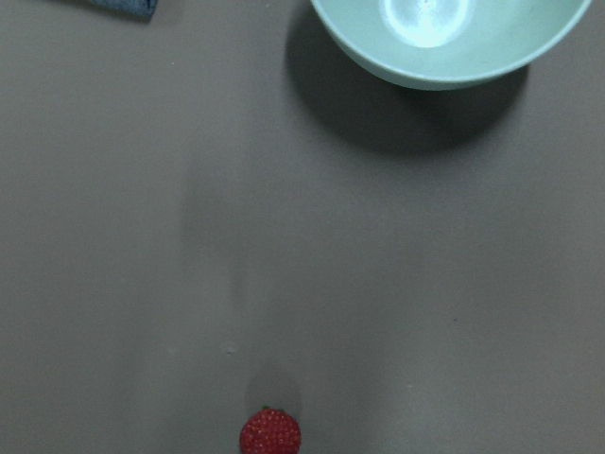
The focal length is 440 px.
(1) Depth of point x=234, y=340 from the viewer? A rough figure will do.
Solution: In camera coordinates, point x=234, y=340 has a depth of 0.25 meters.
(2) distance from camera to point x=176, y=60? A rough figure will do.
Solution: The image puts point x=176, y=60 at a depth of 0.26 meters.
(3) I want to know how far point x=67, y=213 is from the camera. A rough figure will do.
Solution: Along the camera's viewing axis, point x=67, y=213 is 0.26 meters out.
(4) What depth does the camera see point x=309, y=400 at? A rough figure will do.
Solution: The camera is separated from point x=309, y=400 by 0.24 meters.
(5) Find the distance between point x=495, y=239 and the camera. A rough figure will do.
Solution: In camera coordinates, point x=495, y=239 has a depth of 0.24 meters.
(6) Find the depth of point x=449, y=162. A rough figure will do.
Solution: In this image, the depth of point x=449, y=162 is roughly 0.24 meters.
